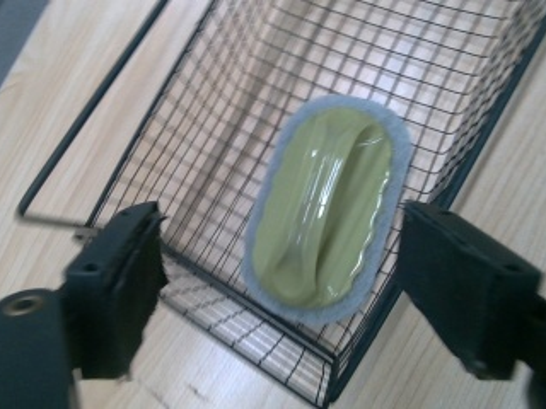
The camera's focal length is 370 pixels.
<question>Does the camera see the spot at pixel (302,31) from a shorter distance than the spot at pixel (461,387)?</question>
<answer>Nope.</answer>
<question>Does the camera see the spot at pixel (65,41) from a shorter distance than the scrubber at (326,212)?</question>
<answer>Nope.</answer>
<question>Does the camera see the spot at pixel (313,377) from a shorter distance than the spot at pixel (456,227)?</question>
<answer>Nope.</answer>
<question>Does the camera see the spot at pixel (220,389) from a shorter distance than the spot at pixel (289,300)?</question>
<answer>Nope.</answer>
